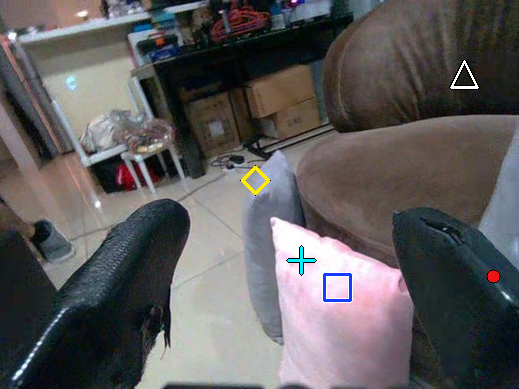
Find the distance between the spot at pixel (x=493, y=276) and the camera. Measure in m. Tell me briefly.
Roughly 0.062 m.
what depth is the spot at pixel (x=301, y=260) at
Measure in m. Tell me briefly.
About 0.505 m.
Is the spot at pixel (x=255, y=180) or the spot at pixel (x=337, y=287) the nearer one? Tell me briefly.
Going with the spot at pixel (x=337, y=287).
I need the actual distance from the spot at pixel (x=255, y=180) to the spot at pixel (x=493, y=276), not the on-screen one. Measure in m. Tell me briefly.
approx 0.659 m
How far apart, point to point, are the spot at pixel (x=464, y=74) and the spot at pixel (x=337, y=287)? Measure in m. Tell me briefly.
Estimated: 0.625 m.
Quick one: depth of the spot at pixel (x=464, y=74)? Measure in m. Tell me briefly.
Depth: 0.751 m.
